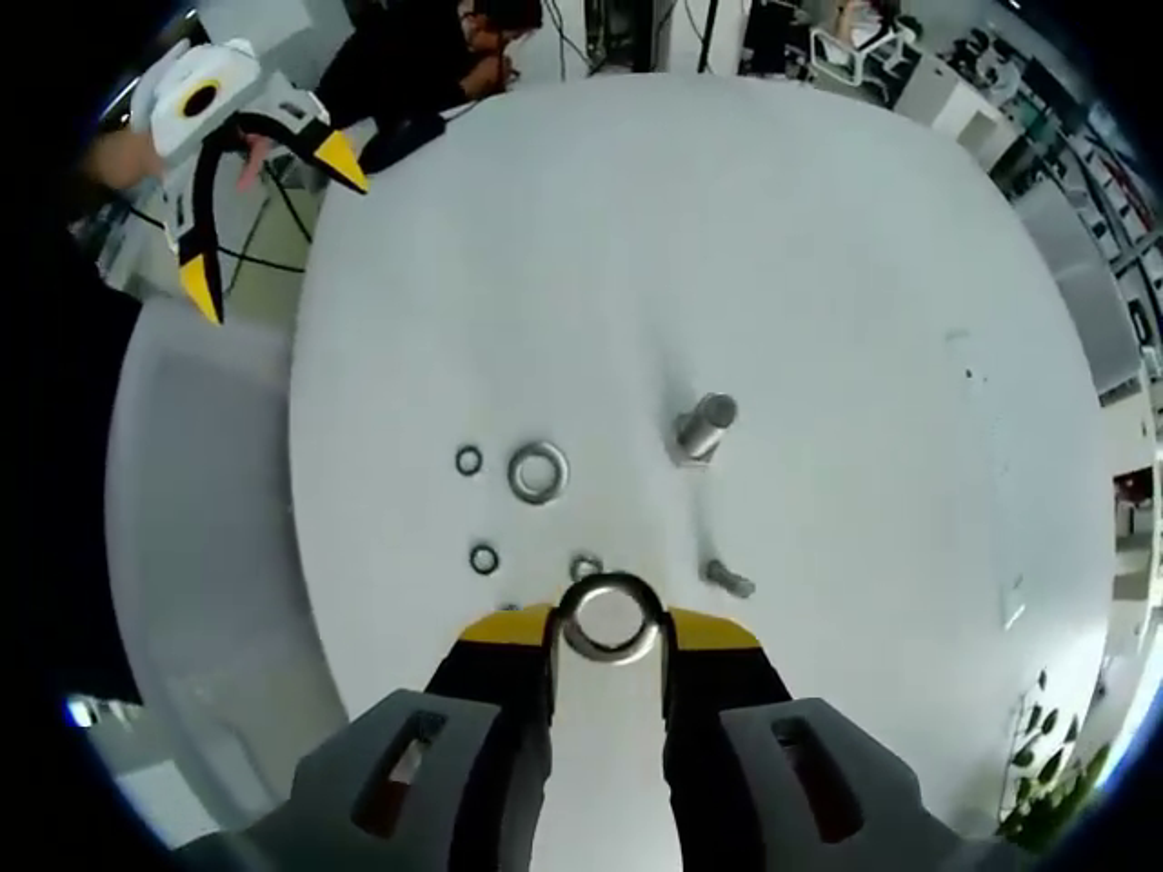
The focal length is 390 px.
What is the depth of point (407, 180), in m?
0.29
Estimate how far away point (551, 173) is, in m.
0.28
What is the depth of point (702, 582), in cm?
20.9
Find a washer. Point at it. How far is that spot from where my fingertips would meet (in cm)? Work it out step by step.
Where the fingertips would meet: at (604, 621), depth ~ 12.5 cm
Washer: at (538, 449), depth ~ 22.9 cm
Ahead = object depth - fingertip depth = 22.9 - 12.5 = 10.4 cm
Right of the fingertips ~ -3.7 cm
Down from the fingertips ~ -5.9 cm
Distance = sqrt(ahead**2 + right**2 + down**2) = sqrt(10.4**2 + (-3.7)**2 + (-5.9)**2) = 12.5 cm
